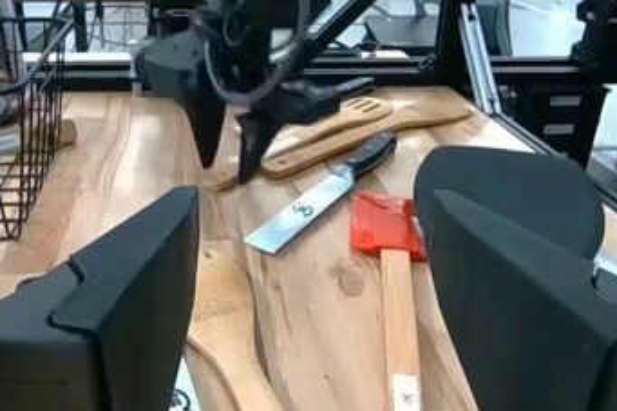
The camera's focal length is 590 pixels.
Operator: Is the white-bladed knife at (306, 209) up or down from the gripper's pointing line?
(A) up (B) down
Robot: B
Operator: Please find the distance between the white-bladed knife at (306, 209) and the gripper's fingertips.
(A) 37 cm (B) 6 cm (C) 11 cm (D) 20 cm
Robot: A
